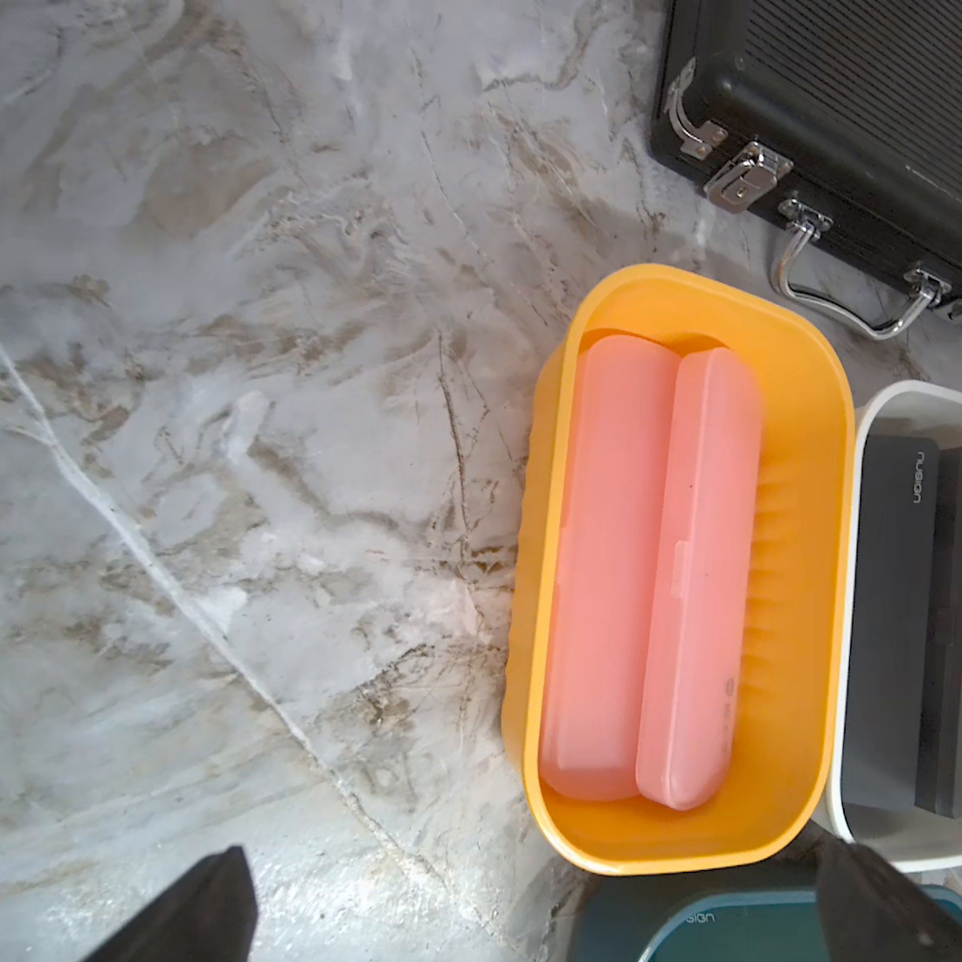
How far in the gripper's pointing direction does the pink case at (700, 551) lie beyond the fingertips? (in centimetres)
Approx. 19.5 cm.
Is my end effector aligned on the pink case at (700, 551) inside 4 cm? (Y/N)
N.
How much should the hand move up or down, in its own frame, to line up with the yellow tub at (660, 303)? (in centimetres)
Go 5.9 cm up.
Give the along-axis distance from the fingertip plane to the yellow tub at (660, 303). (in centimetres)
22.7 cm in the pointing direction.
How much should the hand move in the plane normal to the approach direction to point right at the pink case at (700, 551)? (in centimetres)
Shift 8.1 cm to the right and 4.5 cm down.
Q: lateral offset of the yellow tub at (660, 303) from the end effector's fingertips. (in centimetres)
Close to 5.7 cm to the right.
